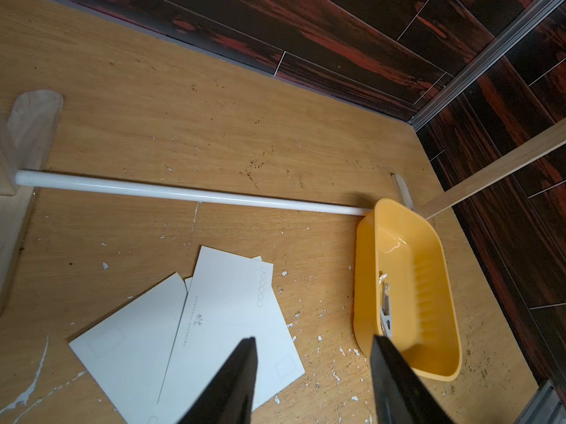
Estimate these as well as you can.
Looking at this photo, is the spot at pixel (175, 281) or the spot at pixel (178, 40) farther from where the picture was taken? the spot at pixel (178, 40)
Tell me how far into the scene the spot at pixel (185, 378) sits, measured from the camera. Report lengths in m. 0.236m
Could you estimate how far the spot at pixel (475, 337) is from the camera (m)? 0.426m
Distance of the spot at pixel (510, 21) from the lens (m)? 0.495m
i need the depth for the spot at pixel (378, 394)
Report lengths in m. 0.085m
